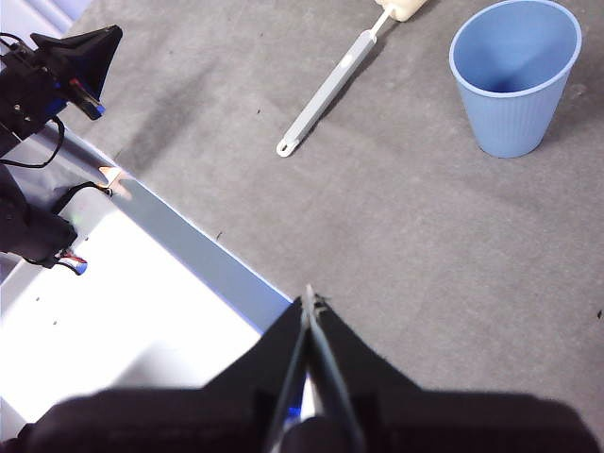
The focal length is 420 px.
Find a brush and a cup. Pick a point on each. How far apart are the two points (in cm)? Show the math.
Brush: pixel (333, 85), depth: about 46.3 cm
Cup: pixel (515, 77), depth: about 34.0 cm
Offset in the image plane: about 14.2 cm
Depth offset = 46.3 - 34.0 = 12.3 cm
Total distance = sqrt(offset in the image plane^2 + depth offset^2) = sqrt(14.2^2 + 12.3^2) = 18.8 cm
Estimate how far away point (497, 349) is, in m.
0.324
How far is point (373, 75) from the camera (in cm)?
46.1
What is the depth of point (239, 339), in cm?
41.1
